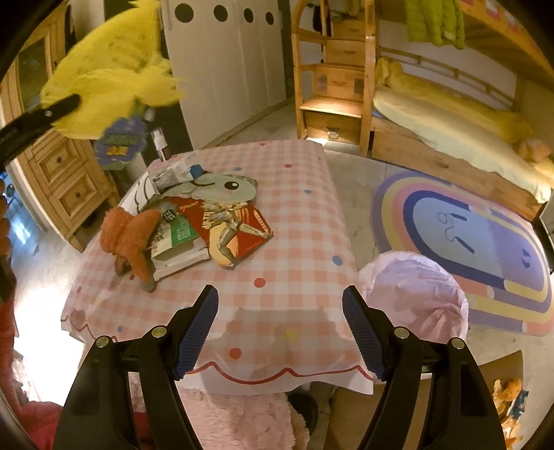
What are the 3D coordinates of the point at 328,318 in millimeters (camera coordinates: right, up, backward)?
(49, -84, -200)

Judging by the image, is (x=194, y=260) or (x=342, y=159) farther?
(x=342, y=159)

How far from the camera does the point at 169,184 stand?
30.9 centimetres

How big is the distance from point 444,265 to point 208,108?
1.700 m

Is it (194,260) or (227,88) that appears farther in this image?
(227,88)

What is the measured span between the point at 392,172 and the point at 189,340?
4.340 ft

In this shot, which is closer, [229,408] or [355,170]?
[229,408]

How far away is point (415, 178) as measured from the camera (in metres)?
1.063

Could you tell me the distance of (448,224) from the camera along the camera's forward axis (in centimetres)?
80.6

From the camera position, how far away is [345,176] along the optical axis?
110.5cm

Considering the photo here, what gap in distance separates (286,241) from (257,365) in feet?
0.502

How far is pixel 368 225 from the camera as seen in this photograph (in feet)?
2.800

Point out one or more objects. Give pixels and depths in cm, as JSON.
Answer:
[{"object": "green-and-white book", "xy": [176, 245], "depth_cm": 24.3}, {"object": "grey fish-shaped card", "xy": [221, 187], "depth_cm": 30.9}, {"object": "small bottle", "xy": [161, 142], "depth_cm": 44.9}, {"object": "pink checked table", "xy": [304, 221], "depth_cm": 29.2}, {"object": "red comic book", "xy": [235, 228], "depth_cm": 25.5}, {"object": "orange plush toy", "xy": [130, 235], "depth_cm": 22.3}]

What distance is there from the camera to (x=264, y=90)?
178.1cm

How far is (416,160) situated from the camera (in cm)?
106.1

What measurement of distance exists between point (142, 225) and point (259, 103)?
2.022 metres

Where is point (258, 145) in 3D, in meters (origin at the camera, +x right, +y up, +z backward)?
(-0.053, 0.216, -0.478)

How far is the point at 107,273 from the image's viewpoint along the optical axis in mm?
252
